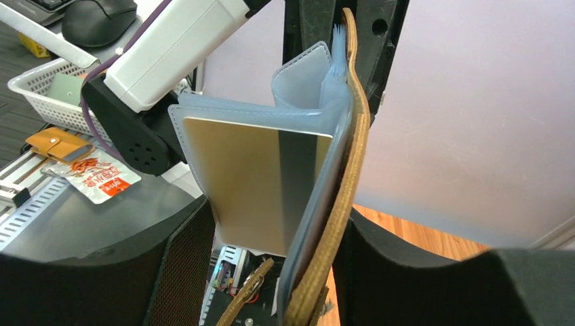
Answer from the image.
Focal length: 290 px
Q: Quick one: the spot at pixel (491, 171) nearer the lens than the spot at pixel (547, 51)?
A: no
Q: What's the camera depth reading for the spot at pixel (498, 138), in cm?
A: 64.3
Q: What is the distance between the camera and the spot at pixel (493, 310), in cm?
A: 3.6
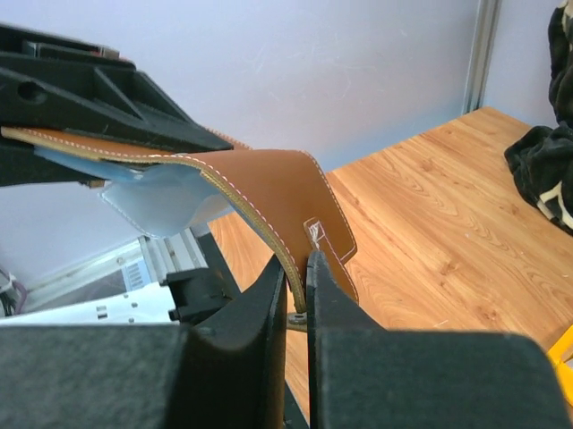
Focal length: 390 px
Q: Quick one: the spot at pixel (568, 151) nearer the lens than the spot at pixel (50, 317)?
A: no
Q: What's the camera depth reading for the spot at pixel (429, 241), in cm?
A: 60.1
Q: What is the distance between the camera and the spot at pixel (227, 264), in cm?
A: 63.9
